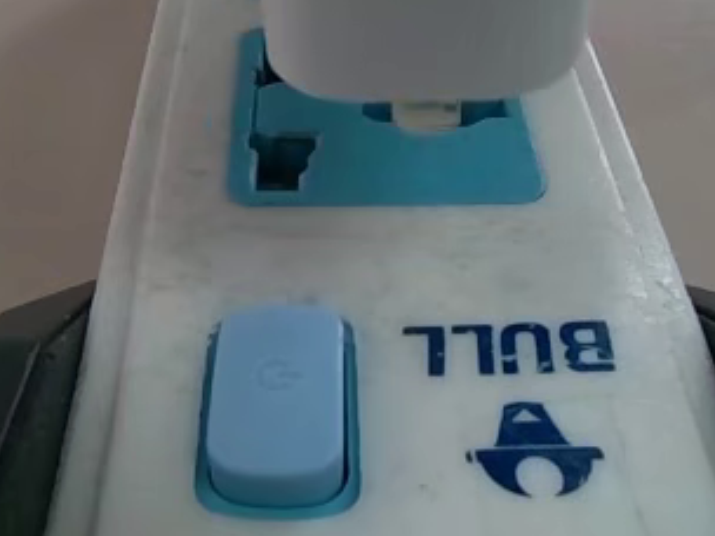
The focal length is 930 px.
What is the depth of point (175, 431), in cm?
7.6
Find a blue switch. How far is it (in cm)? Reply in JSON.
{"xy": [278, 403], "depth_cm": 7.5}
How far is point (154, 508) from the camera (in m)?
0.071
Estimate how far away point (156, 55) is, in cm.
12.1
